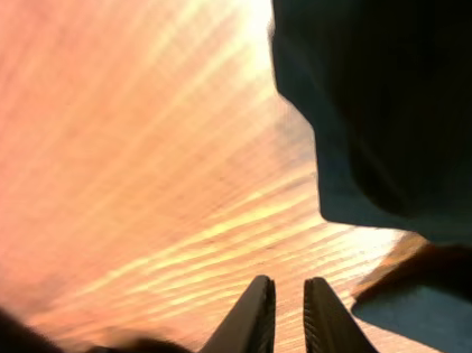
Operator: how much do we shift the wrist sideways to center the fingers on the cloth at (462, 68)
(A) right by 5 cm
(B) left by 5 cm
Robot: (A) right by 5 cm
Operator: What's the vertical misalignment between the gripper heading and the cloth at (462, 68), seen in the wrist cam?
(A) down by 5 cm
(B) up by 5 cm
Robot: (B) up by 5 cm
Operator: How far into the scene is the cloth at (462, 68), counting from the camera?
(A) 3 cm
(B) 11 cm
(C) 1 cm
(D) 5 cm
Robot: (B) 11 cm
